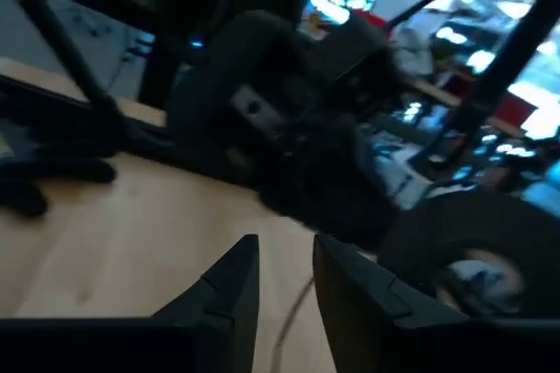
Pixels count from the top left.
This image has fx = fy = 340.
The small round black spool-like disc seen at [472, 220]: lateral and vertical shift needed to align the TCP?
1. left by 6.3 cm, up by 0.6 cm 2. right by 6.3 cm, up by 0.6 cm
2

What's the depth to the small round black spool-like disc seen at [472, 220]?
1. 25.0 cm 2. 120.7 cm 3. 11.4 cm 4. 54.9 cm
3

